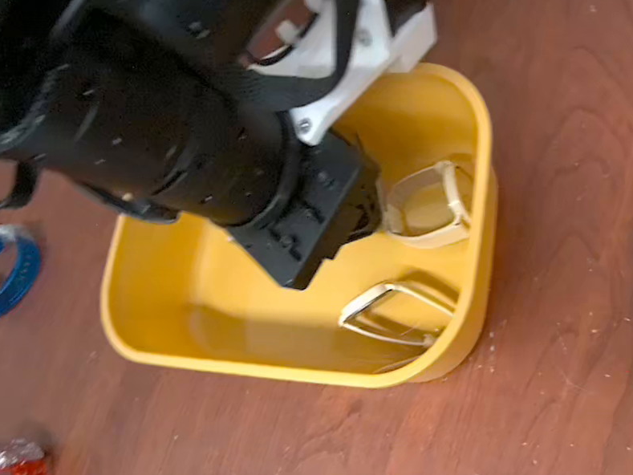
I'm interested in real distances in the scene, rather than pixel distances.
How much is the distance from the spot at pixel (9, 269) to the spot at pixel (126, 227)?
A straight line from the spot at pixel (9, 269) to the spot at pixel (126, 227) would be 21.8 cm long.

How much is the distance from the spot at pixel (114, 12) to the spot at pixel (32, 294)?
A straight line from the spot at pixel (114, 12) to the spot at pixel (32, 294) would be 40.0 cm long.

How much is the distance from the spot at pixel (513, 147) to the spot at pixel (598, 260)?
A straight line from the spot at pixel (513, 147) to the spot at pixel (598, 260) would be 8.6 cm long.

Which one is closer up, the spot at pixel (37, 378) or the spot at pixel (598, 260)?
In the comparison between the spot at pixel (37, 378) and the spot at pixel (598, 260), the closer to the camera is the spot at pixel (598, 260).

